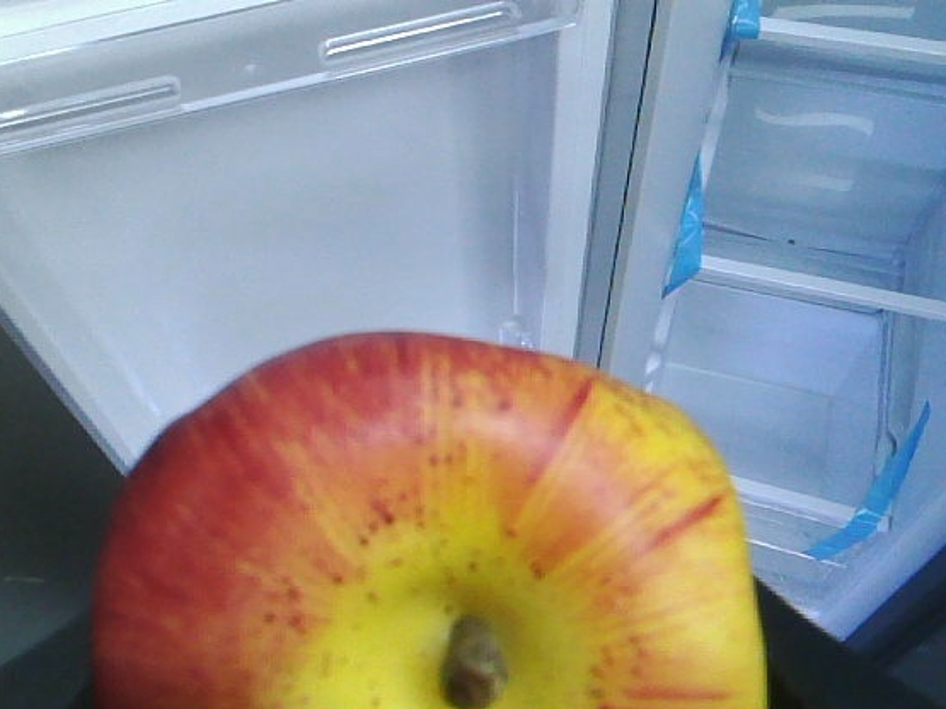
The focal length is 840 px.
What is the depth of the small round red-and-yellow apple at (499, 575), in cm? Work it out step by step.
Real size ~ 6.4 cm
Opposite edges: (99, 575), (750, 575)
Apparent size = 750 - 99 = 651 px
Distance from the camera = focal length * real size / apparent size = 840 * 6.4 / 651 = 8.3 cm
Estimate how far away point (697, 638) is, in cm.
7.9
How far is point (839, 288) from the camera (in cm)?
77.9
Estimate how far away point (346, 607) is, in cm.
7.9
